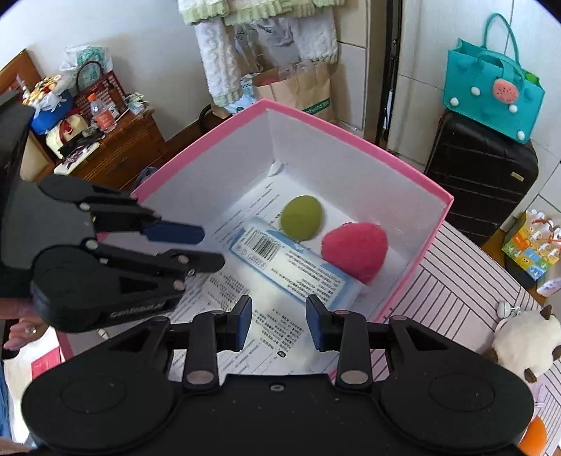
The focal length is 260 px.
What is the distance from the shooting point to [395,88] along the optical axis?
0.782 m

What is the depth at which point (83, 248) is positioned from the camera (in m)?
0.114

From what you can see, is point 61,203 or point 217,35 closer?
point 61,203

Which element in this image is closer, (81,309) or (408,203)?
(81,309)

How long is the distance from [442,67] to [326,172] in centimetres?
78.2

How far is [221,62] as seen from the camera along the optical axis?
68.7 cm

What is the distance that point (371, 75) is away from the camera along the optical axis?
0.921m

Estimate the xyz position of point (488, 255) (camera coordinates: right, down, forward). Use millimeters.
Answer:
(252, 14, 236)

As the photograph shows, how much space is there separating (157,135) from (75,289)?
3.308ft

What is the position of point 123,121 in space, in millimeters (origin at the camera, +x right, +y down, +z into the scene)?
(-576, -460, 785)

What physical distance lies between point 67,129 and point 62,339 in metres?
0.994

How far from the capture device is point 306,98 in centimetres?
91.5

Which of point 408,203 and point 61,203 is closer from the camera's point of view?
point 61,203

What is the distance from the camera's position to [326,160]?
242 mm

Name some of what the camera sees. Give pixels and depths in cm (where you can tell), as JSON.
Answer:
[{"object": "white plush cat", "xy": [526, 342]}, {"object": "striped bed sheet", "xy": [456, 281], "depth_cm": 23.2}]

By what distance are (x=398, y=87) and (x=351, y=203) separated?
0.828m

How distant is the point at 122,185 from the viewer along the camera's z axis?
91.0cm

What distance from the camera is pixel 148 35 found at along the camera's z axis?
82.9cm
